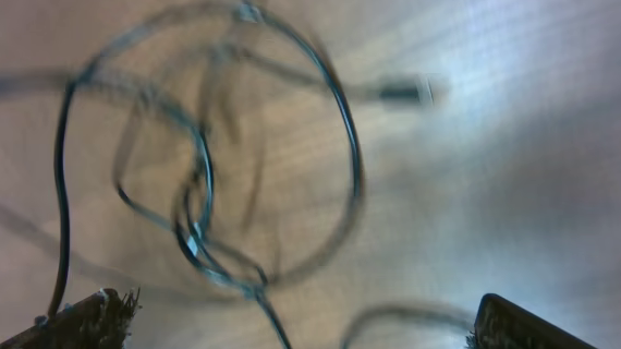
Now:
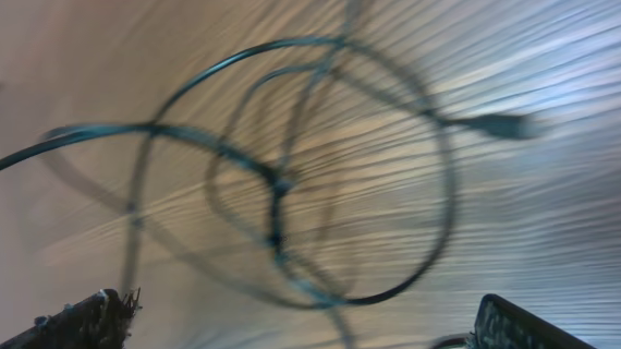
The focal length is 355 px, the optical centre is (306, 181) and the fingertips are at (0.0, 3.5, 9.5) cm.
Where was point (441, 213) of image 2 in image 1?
[350, 188]
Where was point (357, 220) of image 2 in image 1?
[275, 204]
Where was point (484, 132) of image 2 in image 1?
[387, 102]
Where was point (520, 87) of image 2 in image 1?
[426, 52]
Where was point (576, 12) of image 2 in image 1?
out of view
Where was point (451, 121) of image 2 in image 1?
[357, 92]
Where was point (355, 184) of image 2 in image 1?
[269, 168]
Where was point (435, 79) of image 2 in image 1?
[339, 50]
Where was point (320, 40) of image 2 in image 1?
[224, 11]
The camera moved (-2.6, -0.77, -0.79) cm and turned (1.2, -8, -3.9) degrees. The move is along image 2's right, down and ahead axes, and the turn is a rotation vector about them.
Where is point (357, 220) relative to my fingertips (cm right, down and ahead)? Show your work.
Match in image 1: (275, 204)
Lens distortion: small
Corrected for the turn = (275, 204) rotated by (-1.2, 8, 3.9) degrees = (323, 211)
Disparity in x = 323 - 357 = -34 px
Pixels from centre = 323 - 306 = 17 px
Depth = (focal length · move right - pixels from centre · move ahead) / disparity = (355 · (-2.6) - 17 · (-0.79)) / (-34) = (-923 - (-13.43)) / (-34) = -909.57 / (-34) = 26.8 cm
Right of the camera = (x - centre x) · depth / focal length = (357 - 306) · 26.8 / 355 = 3.9 cm
Down from the camera = (y - centre y) · depth / focal length = (220 - 181) · 26.8 / 355 = 2.9 cm
Offset = (right, down, depth) - fingertips = (3.9, 2.9, 26.8) - (0.0, 3.5, 9.5) = (3.9, -0.6, 17.3) cm
Between the fingers? no
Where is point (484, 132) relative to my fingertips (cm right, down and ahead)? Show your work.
Match in image 1: (387, 102)
Lens distortion: small
Corrected for the turn = (387, 102) rotated by (-1.2, 8, 3.9) degrees = (446, 114)
Disparity in x = 446 - 484 = -38 px
Pixels from centre = 446 - 306 = 140 px
Depth = (focal length · move right - pixels from centre · move ahead) / disparity = (355 · (-2.6) - 140 · (-0.79)) / (-38) = (-923 - (-110.6)) / (-38) = -812.4 / (-38) = 21.4 cm
Right of the camera = (x - centre x) · depth / focal length = (484 - 306) · 21.4 / 355 = 10.7 cm
Down from the camera = (y - centre y) · depth / focal length = (132 - 181) · 21.4 / 355 = -3.0 cm
Offset = (right, down, depth) - fingertips = (10.7, -3.0, 21.4) - (0.0, 3.5, 9.5) = (10.7, -6.5, 11.9) cm
Between the fingers? no
